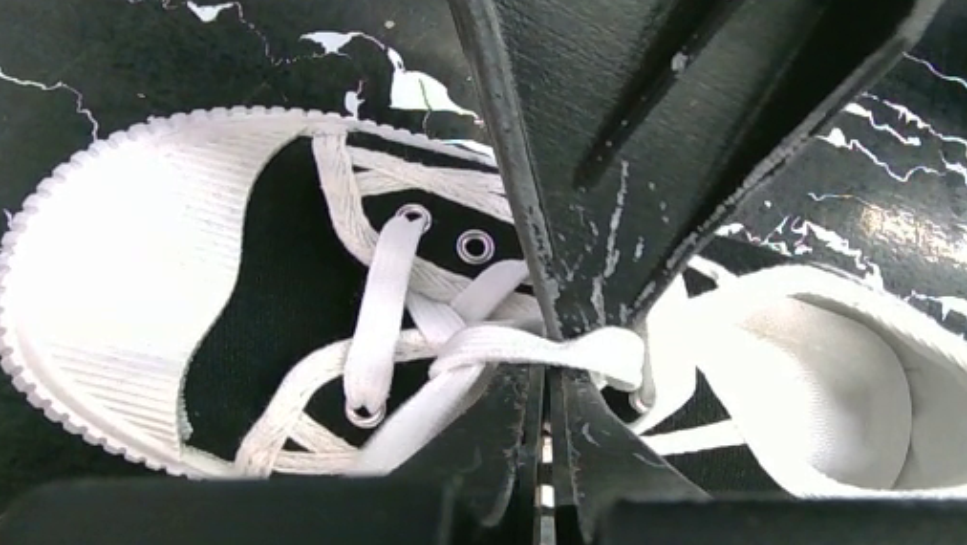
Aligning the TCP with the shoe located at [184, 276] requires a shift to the left.
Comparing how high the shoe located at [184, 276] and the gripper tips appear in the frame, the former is higher.
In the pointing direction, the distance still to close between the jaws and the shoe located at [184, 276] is 2 cm.
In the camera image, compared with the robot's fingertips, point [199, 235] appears higher.
